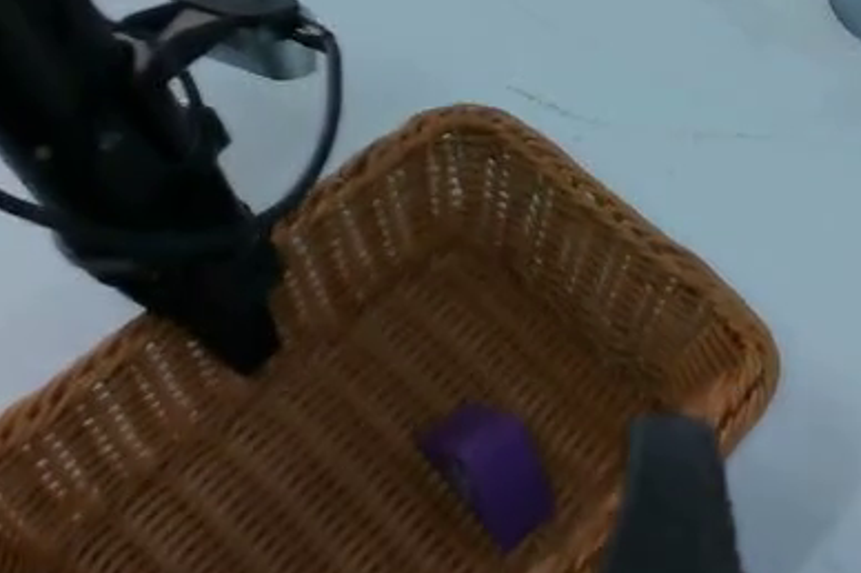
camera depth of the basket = 56.8 cm
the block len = 5.8 cm
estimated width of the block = 3.6 cm
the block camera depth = 53.4 cm
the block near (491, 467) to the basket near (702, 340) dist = 10.4 cm
